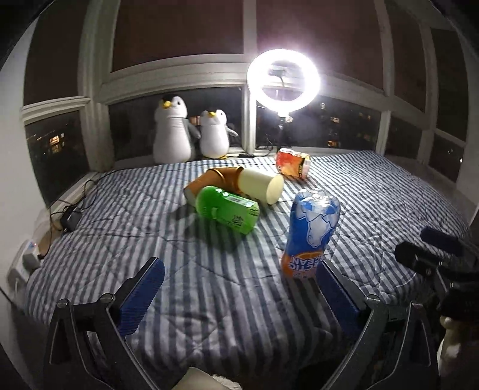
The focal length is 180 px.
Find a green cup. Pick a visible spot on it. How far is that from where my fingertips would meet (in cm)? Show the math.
Where the fingertips would meet: at (240, 252), depth: about 13.1 cm
Green cup: at (232, 210), depth: about 33.2 cm
Forward = object depth - fingertip depth = 33.2 - 13.1 = 20.1 cm
Right of the fingertips: about -1.5 cm
Down from the fingertips: about -2.4 cm
Straight-line distance = sqrt(forward^2 + right^2 + down^2) = sqrt(20.1^2 + (-1.5)^2 + (-2.4)^2) = 20.3 cm
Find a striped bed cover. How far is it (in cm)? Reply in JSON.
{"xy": [225, 313], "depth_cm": 21.2}
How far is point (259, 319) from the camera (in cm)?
20.3
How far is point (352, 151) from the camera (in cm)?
92.3
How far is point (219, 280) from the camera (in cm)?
25.6
